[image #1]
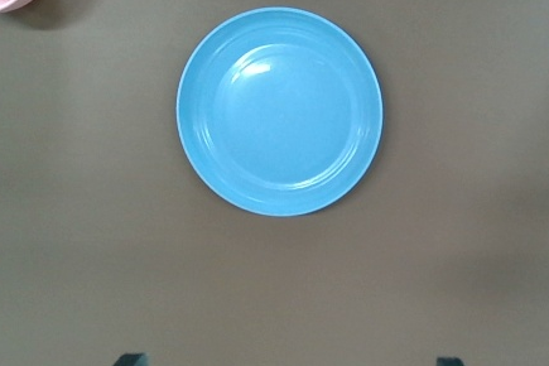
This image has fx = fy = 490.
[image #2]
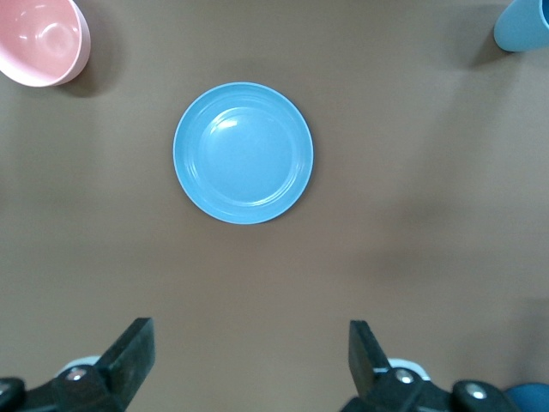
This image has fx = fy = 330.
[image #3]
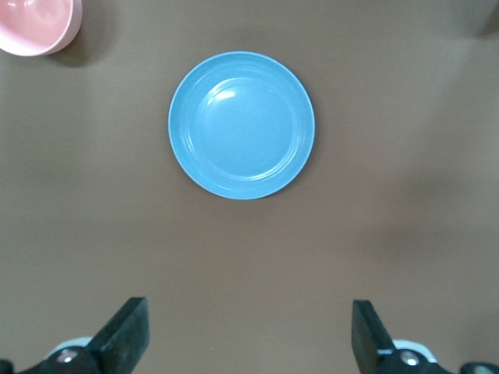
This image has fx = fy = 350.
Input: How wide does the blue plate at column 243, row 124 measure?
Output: 0.201 meters.
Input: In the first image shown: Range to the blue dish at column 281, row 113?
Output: 0.486 meters.
